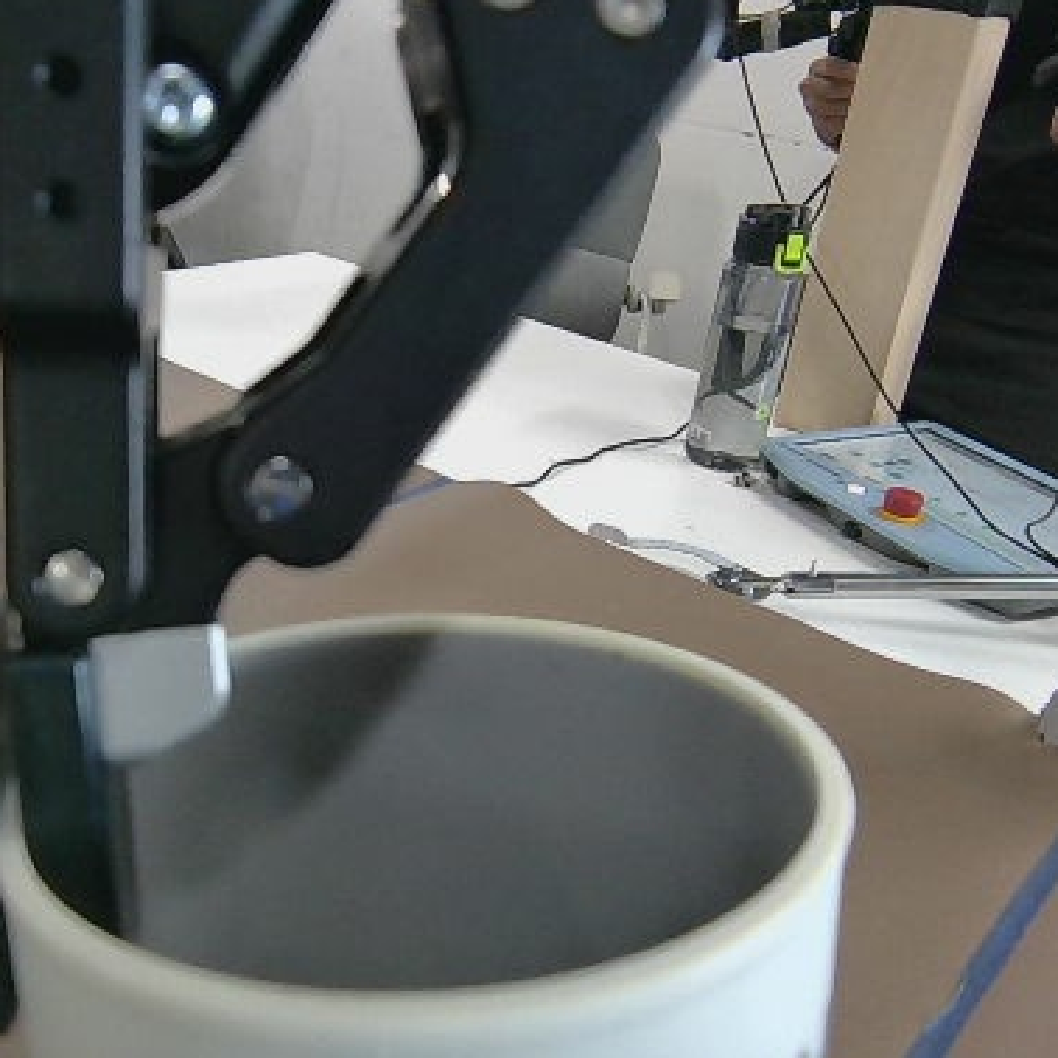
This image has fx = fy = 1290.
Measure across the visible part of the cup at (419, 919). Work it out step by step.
Physical size ≈ 7.2 cm
Edge pixels: (9, 919), (838, 919)
Size in pixels = 838 − 9 = 829 px
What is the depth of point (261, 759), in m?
0.16
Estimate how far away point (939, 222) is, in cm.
119.8
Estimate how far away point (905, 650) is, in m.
0.89
